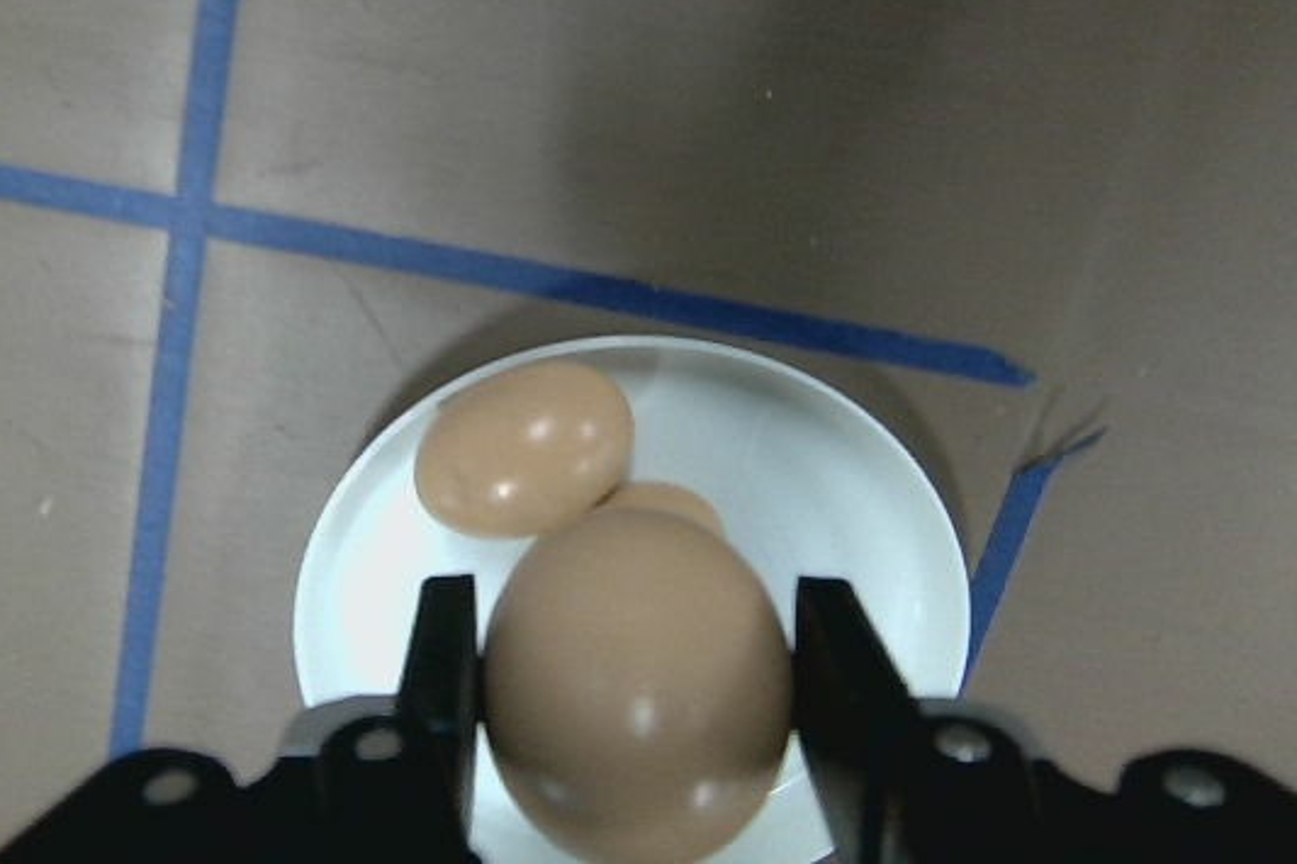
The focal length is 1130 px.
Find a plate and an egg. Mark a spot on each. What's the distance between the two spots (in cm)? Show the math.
Plate: pixel (813, 485), depth ≈ 30.8 cm
Egg: pixel (633, 668), depth ≈ 13.6 cm
Offset across the image ≈ 6.6 cm
Depth offset = 30.8 - 13.6 = 17.2 cm
Total distance = √(offset across the image² + depth offset²) = √(6.6² + 17.2²) = 18.4 cm
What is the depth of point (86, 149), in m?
0.29
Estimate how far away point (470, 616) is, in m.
0.14
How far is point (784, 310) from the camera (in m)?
0.30
